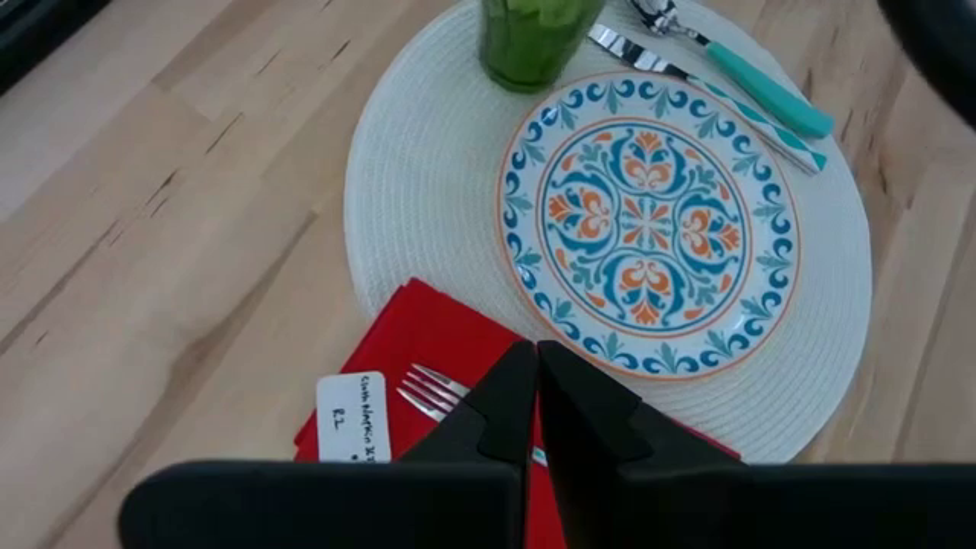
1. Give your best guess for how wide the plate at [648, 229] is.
I'd say 20.2 centimeters.
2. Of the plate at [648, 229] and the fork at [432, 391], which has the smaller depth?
Should be the fork.
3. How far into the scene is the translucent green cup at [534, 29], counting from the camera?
28.3 centimeters or so.
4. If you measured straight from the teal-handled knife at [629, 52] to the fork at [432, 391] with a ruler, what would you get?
Best guess: 27.4 centimeters.
